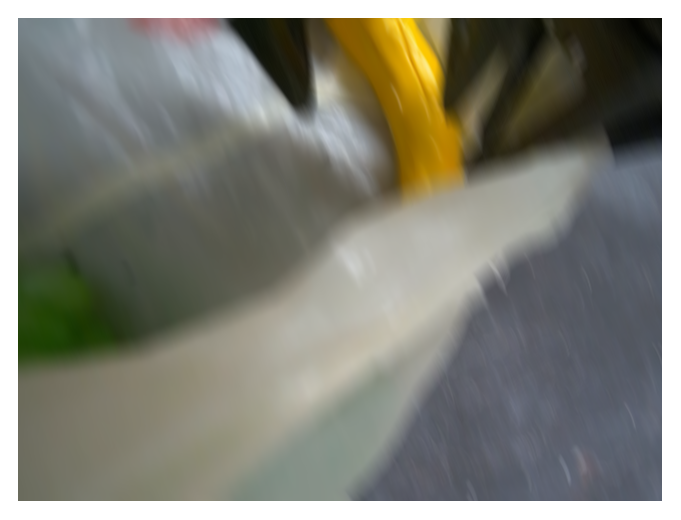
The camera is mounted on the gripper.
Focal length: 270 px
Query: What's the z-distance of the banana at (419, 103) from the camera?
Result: approximately 0.117 metres
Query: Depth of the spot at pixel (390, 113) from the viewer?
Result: approximately 0.126 metres
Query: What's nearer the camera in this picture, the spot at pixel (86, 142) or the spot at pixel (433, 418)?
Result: the spot at pixel (86, 142)
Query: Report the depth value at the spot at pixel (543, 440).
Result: approximately 0.150 metres
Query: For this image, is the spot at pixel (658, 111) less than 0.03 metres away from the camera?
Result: no
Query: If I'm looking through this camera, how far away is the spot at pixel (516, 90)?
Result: approximately 0.113 metres
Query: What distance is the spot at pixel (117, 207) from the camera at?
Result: approximately 0.113 metres
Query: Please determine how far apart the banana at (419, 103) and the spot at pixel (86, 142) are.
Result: approximately 0.129 metres
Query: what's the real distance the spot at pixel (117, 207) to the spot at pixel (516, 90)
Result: approximately 0.171 metres
